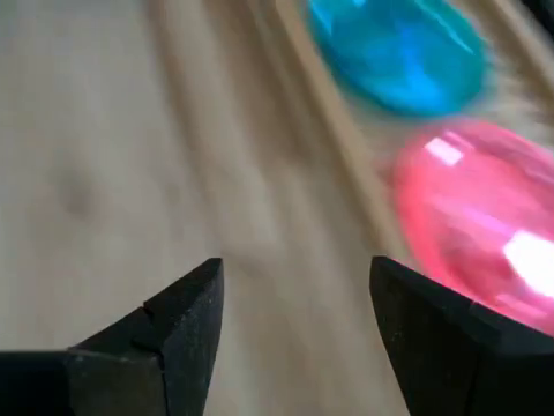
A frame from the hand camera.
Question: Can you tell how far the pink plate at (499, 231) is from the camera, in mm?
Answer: Approximately 275mm.

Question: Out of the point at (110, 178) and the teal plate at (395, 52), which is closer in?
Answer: Closer: the point at (110, 178)

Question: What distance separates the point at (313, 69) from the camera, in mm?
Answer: The point at (313, 69) sits about 279mm away.

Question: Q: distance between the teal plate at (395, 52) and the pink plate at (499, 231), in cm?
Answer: Just about 16.5cm.

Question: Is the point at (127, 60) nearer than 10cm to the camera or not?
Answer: No.

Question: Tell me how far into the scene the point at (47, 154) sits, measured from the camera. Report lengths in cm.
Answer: It's roughly 21.2cm from the lens.

